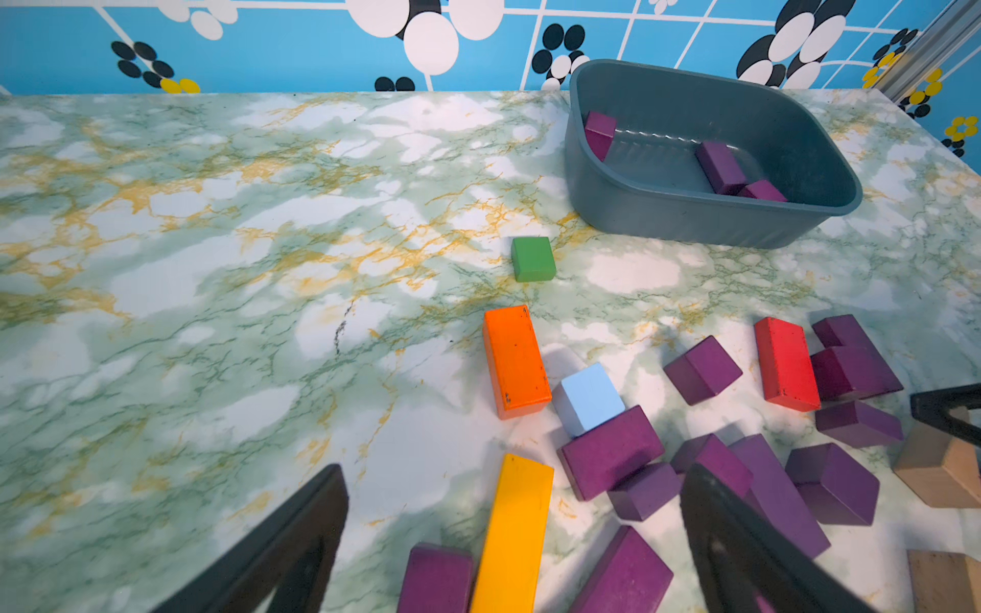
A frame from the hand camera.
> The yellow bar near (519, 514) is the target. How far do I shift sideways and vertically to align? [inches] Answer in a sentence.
Lining up the fingers on the yellow bar near (519, 514) means moving them 0.3 inches to the right and 3.7 inches down.
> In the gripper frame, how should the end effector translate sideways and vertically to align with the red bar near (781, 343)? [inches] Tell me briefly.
You'd move 8.2 inches to the right and 2.6 inches down.
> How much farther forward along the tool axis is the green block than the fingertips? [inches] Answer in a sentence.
Moving straight along its axis, the tool tip reaches the level of the green block after 7.2 inches.
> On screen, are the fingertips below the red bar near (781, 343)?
Yes.
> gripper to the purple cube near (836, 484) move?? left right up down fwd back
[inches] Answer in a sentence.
I can touch the purple cube near (836, 484) with my fingertips by moving 7.5 inches to the right, 3.8 inches down and 2.6 inches forward.
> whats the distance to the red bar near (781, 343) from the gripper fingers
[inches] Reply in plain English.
Distance from the fingertips to the red bar near (781, 343): 10.4 inches.
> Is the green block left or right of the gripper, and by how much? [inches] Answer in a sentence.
The horizontal offset in the image from the tool tip to the green block is 0.8 inches to the right.
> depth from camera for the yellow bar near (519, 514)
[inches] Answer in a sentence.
Along the camera's viewing axis, the yellow bar near (519, 514) is 7.2 inches out.
